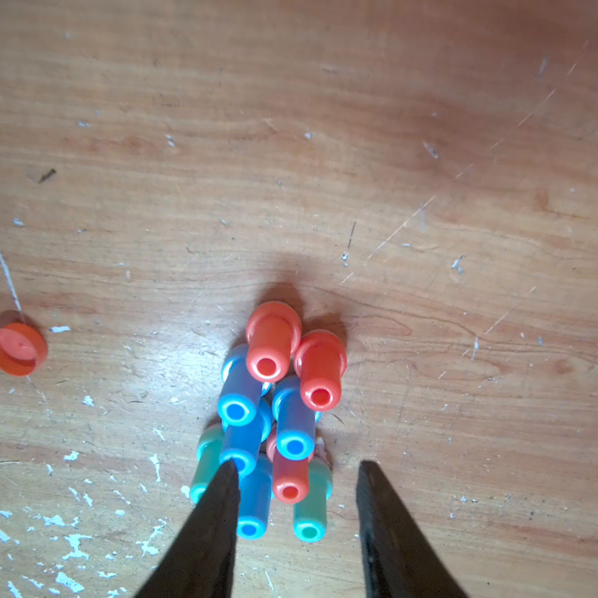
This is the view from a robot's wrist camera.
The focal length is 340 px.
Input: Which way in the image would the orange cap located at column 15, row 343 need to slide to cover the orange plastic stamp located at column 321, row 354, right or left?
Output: right
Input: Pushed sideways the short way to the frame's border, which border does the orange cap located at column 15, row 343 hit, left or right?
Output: left
